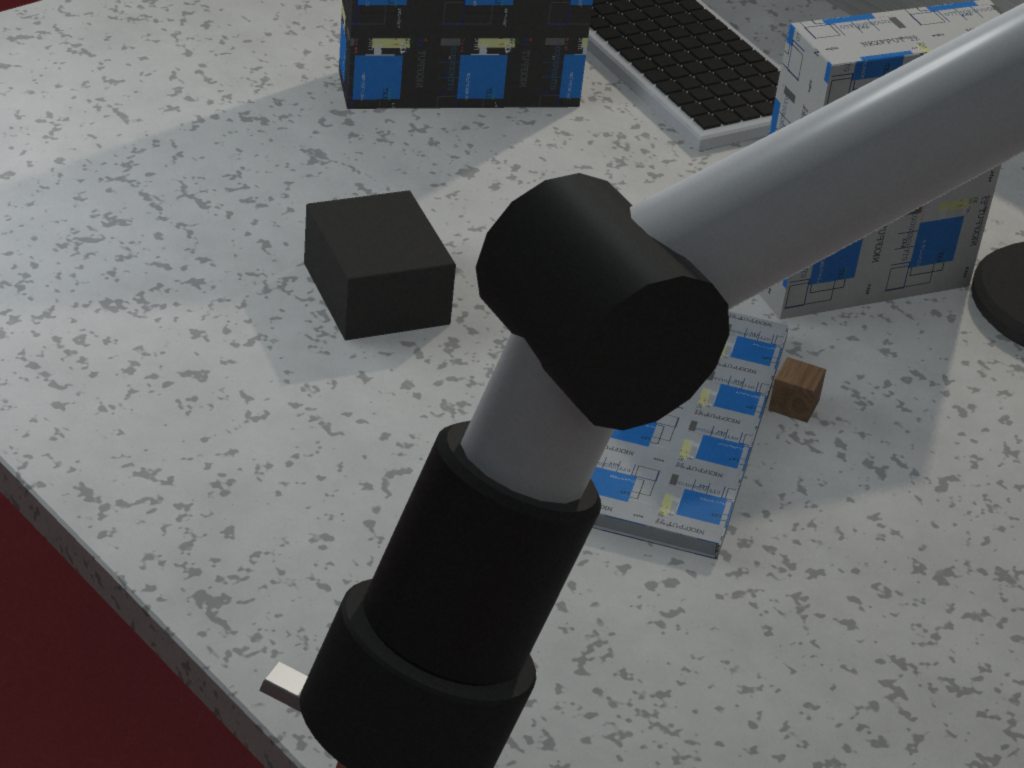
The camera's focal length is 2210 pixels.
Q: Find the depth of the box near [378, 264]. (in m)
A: roughly 1.49 metres
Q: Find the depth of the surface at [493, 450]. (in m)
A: roughly 0.78 metres
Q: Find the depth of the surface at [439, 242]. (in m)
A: roughly 1.52 metres
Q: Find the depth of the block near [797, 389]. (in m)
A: roughly 1.47 metres
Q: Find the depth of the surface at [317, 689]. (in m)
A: roughly 0.82 metres
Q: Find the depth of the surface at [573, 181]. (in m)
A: roughly 0.78 metres
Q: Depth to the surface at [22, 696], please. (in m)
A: roughly 2.08 metres
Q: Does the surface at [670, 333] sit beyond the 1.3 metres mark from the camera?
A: no
